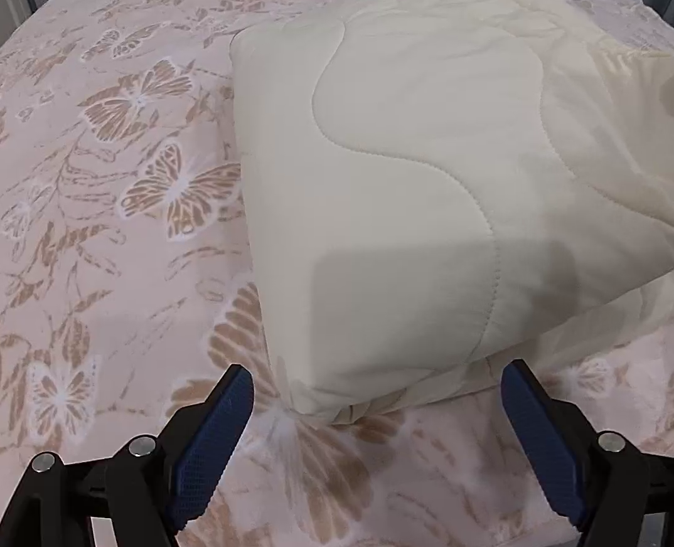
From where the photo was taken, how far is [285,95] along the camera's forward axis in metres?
0.177

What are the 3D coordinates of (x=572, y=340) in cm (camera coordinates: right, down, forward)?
(13.2, 4.0, 18.8)

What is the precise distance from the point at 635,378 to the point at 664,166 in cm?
16.5

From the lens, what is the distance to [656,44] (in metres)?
0.503

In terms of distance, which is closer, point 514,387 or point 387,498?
point 514,387

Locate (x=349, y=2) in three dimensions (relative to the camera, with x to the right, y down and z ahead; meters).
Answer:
(0.004, -0.170, 0.200)

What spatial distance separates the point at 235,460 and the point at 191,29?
0.496 metres

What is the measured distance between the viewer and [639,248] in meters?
0.102

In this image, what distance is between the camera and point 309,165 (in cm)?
15.5

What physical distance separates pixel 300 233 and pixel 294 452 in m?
0.114

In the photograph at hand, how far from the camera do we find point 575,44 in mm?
132

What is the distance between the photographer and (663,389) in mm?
187

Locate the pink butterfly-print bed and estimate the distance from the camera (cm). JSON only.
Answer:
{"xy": [61, 229], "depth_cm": 25.4}

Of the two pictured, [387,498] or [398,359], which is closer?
[398,359]

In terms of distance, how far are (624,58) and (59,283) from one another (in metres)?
0.364

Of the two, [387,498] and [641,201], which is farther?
[387,498]

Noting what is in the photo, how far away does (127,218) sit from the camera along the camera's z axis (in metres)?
0.258

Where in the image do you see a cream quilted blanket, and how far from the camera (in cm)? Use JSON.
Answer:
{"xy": [438, 155], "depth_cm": 13.0}

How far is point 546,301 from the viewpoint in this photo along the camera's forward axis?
12.0 cm
